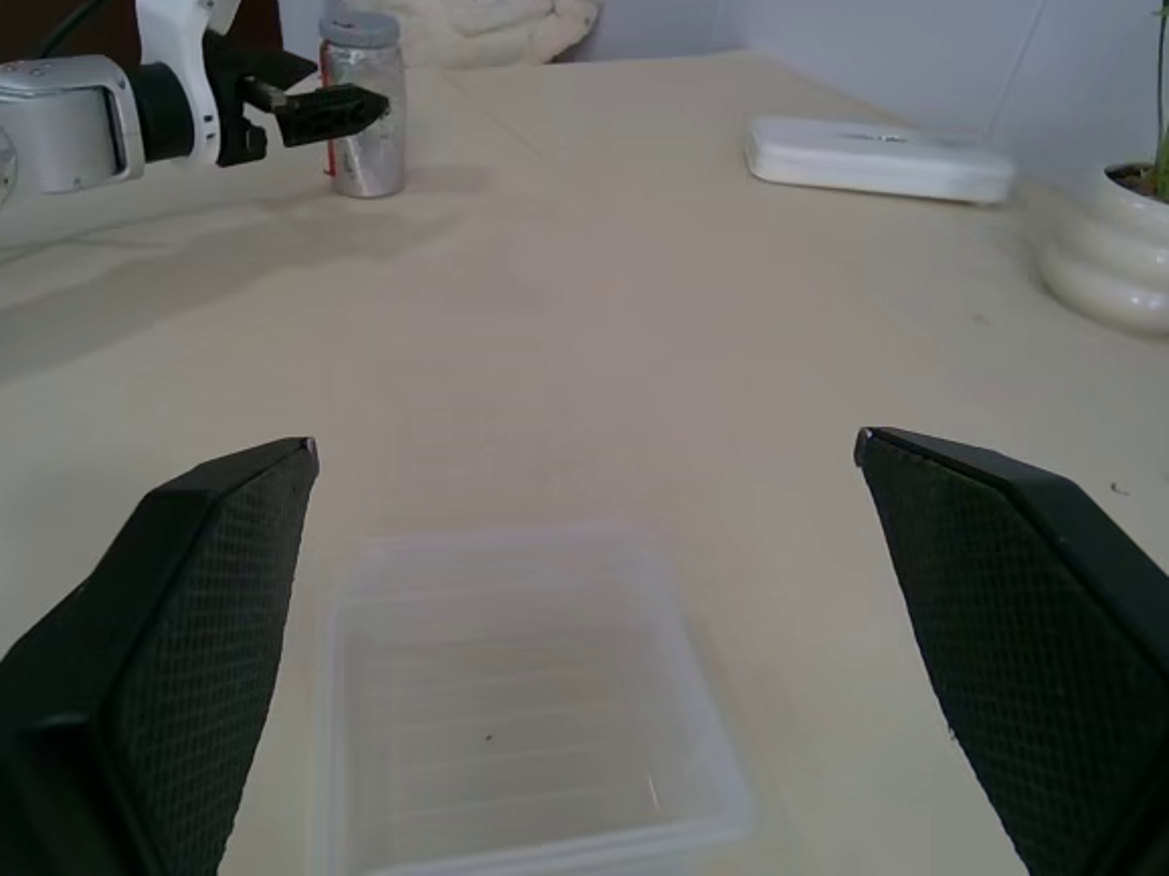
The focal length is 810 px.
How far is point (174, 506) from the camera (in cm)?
7.4
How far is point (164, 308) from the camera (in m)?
0.422
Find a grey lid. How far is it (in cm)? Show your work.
Location: (369, 31)
Edge pixels: (320, 29), (399, 29)
Size in pixels = 399 - 320 = 79 px
True size: about 4.7 cm
Depth = focal length * true size / size in pixels = 810 * 4.7 / 79 = 48.2 cm
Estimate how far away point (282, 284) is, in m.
0.450
